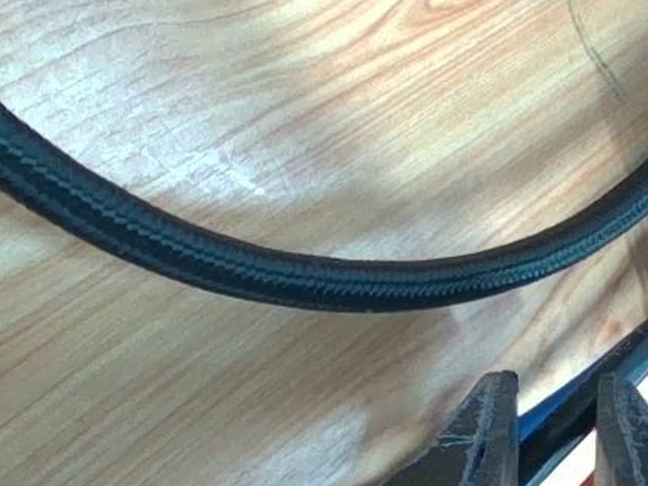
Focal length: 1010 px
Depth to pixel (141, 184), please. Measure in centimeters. Roughly 11.9 cm from the viewpoint.
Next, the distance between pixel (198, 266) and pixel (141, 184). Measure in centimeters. Roughly 1.6 cm in a straight line.
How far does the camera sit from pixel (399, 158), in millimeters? It's roughly 138 mm from the lens.
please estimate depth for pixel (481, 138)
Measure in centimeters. Maybe 14.6 cm.
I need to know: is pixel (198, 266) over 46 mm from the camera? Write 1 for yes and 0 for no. 1
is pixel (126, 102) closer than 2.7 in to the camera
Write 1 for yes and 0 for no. 0
